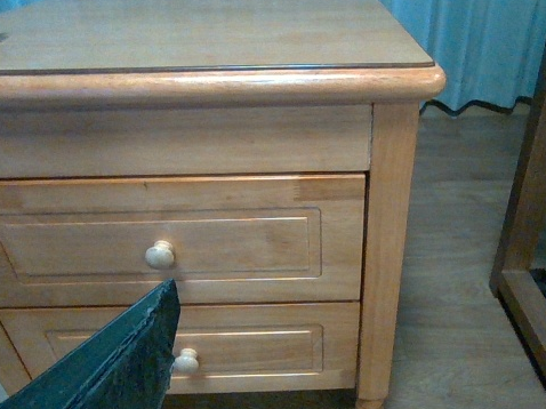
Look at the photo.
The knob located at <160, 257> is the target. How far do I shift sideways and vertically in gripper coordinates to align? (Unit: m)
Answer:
left by 0.148 m and down by 0.182 m
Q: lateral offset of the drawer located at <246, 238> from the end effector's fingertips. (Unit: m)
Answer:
left by 0.075 m
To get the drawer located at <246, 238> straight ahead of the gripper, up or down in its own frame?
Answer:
down
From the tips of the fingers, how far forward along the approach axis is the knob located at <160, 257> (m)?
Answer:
0.239 m
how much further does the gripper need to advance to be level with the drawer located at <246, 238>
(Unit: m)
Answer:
0.258 m
